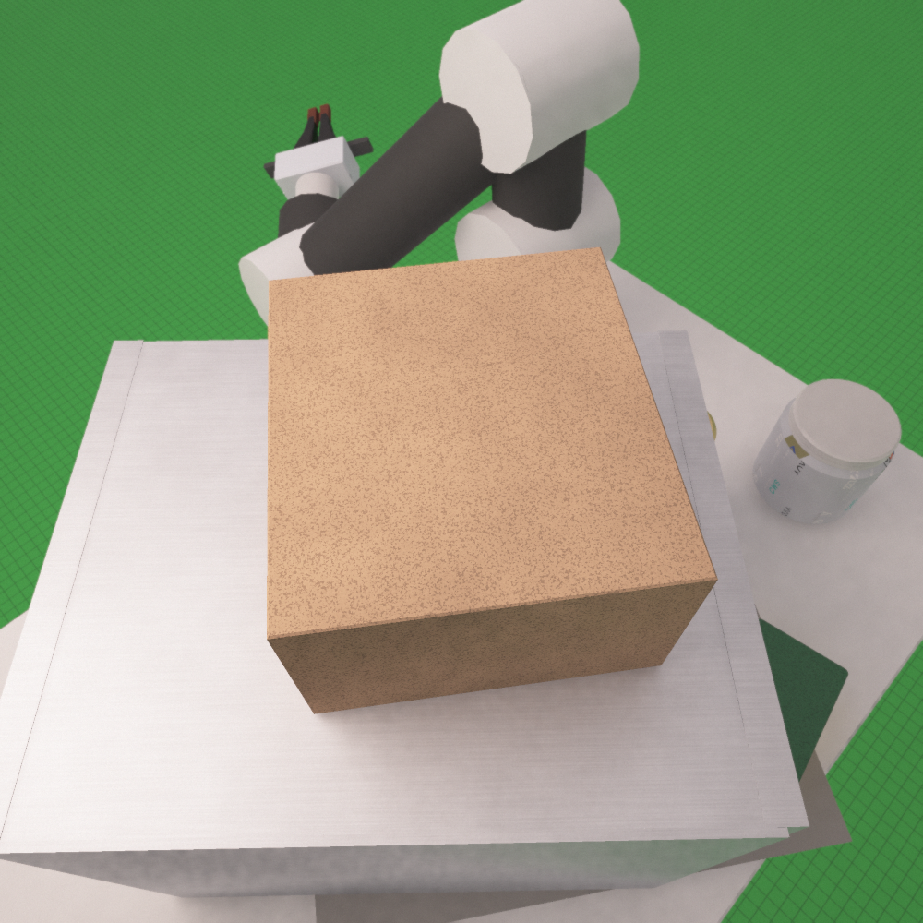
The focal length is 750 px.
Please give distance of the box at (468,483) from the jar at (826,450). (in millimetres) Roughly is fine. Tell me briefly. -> Approximately 406 mm.
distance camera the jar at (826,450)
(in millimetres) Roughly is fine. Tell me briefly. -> The depth is 569 mm.
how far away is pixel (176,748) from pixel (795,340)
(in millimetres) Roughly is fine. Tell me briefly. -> ~1889 mm
